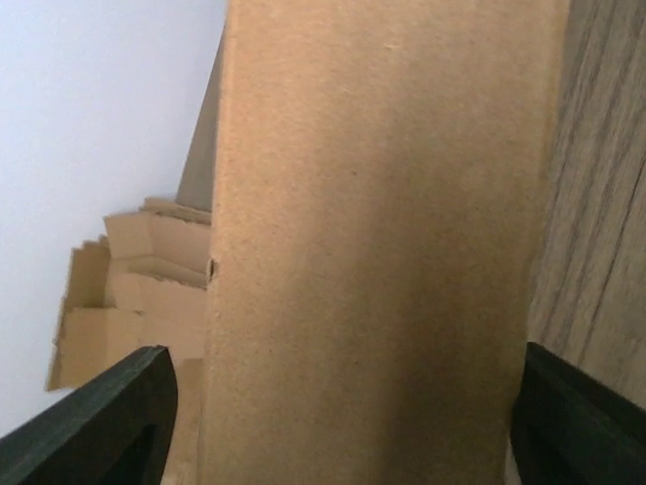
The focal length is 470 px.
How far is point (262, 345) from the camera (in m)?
0.083
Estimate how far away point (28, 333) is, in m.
0.570
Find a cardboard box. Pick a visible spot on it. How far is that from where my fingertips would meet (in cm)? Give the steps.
Where the fingertips would meet: at (339, 372), depth ≈ 9.5 cm
Cardboard box: at (395, 36), depth ≈ 7.3 cm
Forward = object depth − fingertip depth = 7.3 − 9.5 = -2.2 cm
Right of the fingertips ≈ 0.8 cm
Down from the fingertips ≈ -6.0 cm
Straight-line distance = √(forward² + right² + down²) = √((-2.2)² + 0.8² + (-6.0)²) = 6.4 cm
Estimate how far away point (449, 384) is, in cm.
8.4
